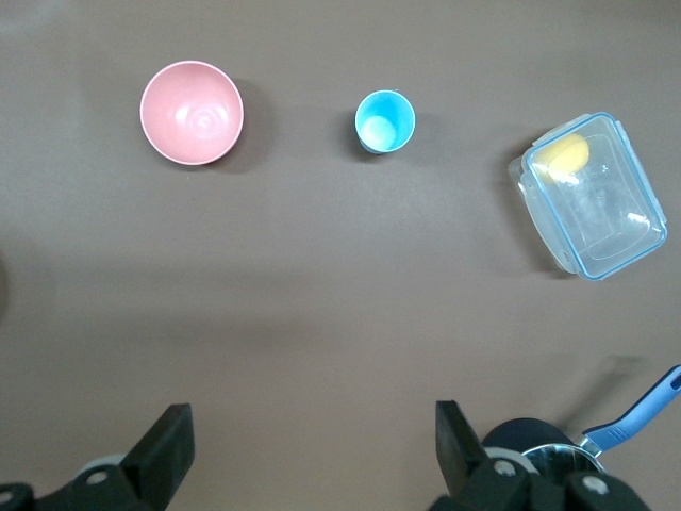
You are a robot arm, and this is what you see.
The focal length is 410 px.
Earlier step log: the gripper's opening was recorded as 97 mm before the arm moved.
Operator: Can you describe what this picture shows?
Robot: A robot gripper's dark fingers reach in over a grey-brown surface holding a pink bowl, a blue cup, a clear lidded container with something yellow inside, and a metal utensil with a blue handle.
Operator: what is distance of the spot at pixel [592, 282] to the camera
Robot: Measured from the camera, the spot at pixel [592, 282] is 62.7 cm away.
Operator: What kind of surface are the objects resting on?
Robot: A plain, smooth grey-brown surface
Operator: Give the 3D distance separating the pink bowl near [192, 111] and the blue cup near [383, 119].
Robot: The vector from the pink bowl near [192, 111] to the blue cup near [383, 119] has a length of 27.3 cm.
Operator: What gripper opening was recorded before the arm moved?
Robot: The recorded gripper opening was 97 mm.
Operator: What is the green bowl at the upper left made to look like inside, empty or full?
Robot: The bowl at the upper left is pink, not green, and it looks empty.
